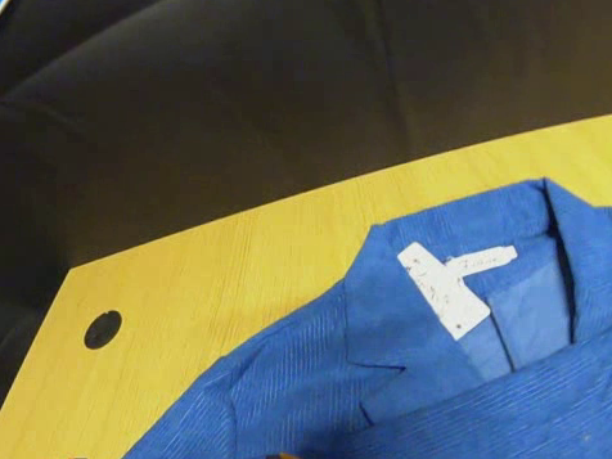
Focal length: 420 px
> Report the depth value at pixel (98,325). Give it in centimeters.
Approximately 39.6 cm.
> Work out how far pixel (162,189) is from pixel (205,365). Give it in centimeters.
Somewhere around 21.4 cm.
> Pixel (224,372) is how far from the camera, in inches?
Approximately 11.5 in.
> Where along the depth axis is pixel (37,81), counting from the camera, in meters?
Somewhere near 0.286 m.
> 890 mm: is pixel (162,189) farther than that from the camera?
Nope.
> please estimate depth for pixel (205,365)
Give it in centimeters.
Its depth is about 31.1 cm.
